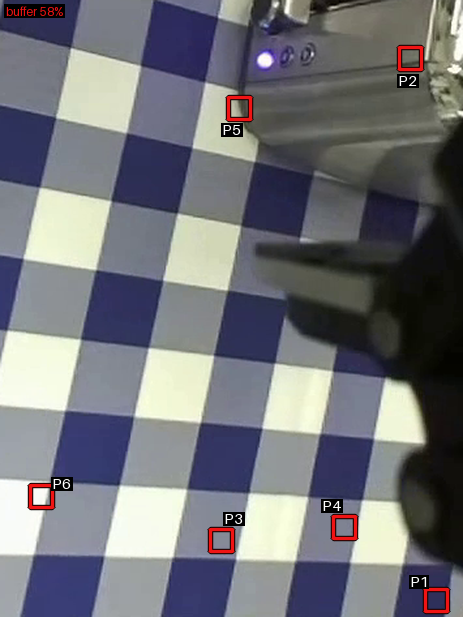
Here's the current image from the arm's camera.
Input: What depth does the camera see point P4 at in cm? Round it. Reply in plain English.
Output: It's about 64 centimeters away.
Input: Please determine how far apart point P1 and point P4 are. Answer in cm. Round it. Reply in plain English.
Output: Approximately 10 centimeters.
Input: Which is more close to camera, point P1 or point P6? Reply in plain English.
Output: It looks like point P6 is nearer.
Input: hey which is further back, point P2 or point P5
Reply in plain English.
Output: point P5
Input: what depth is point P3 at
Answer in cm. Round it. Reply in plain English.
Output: Maybe 60 centimeters.
